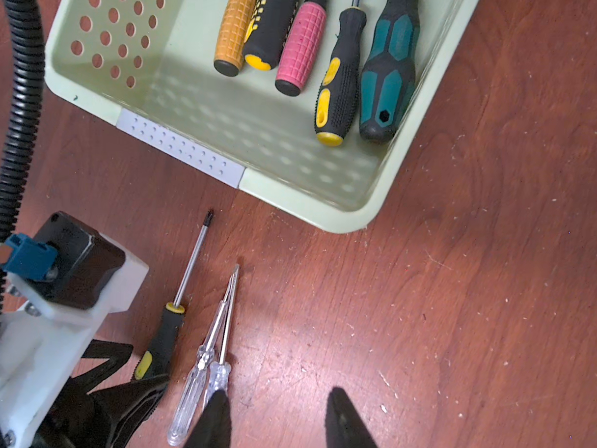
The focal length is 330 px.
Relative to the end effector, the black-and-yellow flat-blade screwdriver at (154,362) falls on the left.
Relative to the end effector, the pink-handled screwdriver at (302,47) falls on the right.
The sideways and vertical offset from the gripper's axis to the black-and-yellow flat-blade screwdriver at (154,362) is 9.2 centimeters to the left and 11.0 centimeters down.
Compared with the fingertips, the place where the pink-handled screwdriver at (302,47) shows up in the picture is higher.
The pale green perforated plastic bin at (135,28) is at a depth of 23.6 centimeters.
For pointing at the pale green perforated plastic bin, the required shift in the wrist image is up.
